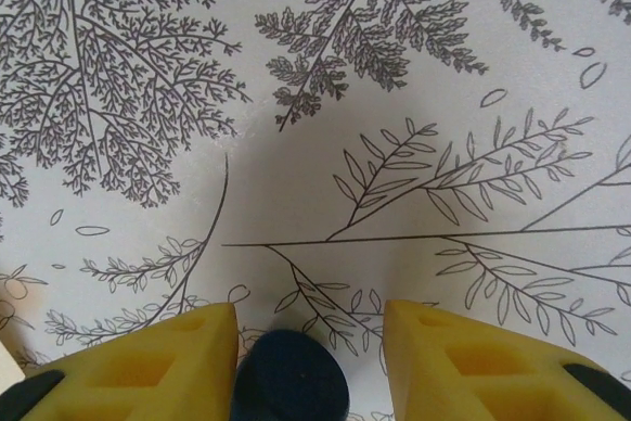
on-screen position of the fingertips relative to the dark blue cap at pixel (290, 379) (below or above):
above
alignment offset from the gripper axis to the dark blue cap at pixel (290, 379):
0.00 metres left / 0.01 metres down
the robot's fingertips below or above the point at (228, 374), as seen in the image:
above
